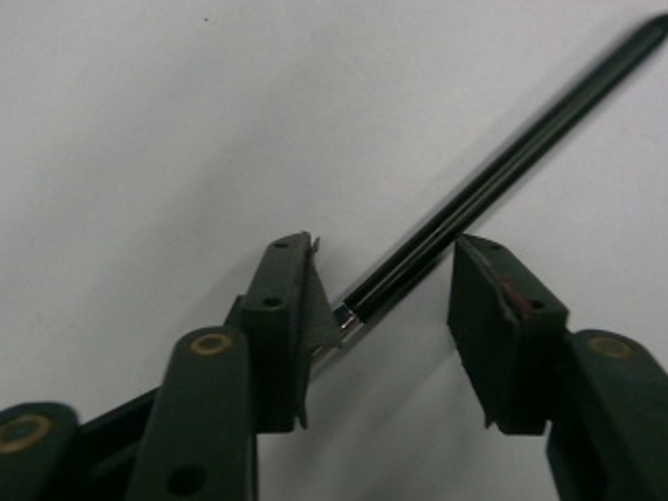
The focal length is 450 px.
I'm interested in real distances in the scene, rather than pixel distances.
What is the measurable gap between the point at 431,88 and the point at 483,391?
0.227ft

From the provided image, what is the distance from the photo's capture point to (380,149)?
107 millimetres

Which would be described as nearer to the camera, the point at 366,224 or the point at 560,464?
the point at 560,464

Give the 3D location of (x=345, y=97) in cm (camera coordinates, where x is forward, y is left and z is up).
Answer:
(10.8, -0.3, 3.7)

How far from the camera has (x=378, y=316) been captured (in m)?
0.11

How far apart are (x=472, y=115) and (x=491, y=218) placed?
0.081ft

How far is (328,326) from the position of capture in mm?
80

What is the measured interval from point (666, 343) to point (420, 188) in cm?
6.9

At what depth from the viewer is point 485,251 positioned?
85 millimetres

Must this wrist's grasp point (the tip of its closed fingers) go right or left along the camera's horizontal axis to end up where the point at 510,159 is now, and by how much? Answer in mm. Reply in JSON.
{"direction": "right", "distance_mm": 30}

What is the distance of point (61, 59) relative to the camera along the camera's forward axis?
10.9cm

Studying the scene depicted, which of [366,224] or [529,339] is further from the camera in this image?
[366,224]

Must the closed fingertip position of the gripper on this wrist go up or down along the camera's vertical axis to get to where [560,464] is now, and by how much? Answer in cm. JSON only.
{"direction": "down", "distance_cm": 2.6}

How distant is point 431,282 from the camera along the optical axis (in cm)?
10.8

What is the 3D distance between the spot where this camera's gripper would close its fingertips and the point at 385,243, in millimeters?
10

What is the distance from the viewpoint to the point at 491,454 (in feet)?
0.35

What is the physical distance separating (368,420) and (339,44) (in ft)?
0.30

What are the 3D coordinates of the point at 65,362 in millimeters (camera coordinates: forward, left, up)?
(108, 64, -27)

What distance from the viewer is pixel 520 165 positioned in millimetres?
105

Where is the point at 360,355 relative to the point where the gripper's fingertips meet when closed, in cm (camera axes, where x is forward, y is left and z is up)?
(-0.5, 0.5, -1.9)

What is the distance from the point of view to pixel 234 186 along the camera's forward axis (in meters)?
0.11

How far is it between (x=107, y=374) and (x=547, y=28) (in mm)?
134

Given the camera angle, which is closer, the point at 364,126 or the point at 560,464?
the point at 560,464

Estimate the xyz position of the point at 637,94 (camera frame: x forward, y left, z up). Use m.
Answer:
(0.107, -0.073, 0.037)

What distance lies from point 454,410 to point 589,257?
0.159ft
